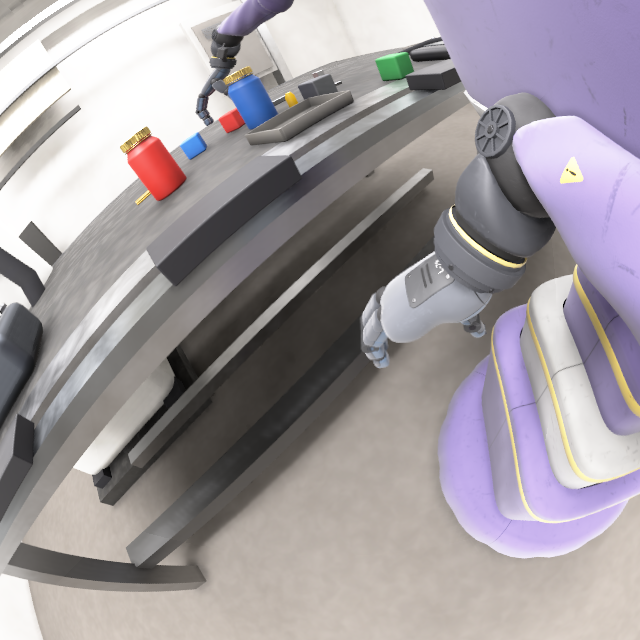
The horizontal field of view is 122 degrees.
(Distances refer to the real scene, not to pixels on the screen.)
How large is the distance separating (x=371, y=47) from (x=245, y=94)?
3505 millimetres

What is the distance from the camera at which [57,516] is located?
3.569 ft

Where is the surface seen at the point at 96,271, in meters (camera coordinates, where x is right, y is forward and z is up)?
(-0.366, 0.394, 0.079)

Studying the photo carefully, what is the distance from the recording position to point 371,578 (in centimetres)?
59.2

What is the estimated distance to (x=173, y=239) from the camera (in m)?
0.211

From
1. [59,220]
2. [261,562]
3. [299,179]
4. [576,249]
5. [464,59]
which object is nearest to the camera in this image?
[576,249]

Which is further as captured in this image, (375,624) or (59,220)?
(59,220)

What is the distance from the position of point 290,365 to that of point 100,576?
3.192 ft

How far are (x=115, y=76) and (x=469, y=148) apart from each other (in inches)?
111.46

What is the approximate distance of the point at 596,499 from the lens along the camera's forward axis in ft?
0.688

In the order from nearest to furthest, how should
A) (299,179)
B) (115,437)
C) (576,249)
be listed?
(576,249) < (299,179) < (115,437)

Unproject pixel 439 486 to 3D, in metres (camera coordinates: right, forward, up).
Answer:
(0.325, 0.688, -0.453)

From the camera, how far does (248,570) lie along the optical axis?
0.703 meters

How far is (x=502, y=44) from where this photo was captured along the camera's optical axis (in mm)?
84

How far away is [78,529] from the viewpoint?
3.238ft

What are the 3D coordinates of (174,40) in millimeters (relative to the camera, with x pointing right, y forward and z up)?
(-1277, 1599, 2452)

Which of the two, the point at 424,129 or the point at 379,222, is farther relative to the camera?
the point at 379,222

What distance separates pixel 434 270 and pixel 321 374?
561mm

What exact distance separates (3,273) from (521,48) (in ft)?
3.816

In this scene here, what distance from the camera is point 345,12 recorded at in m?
2.185

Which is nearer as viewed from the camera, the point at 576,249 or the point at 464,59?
the point at 576,249

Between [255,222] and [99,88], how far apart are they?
280.0 cm

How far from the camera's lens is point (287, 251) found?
1.607m
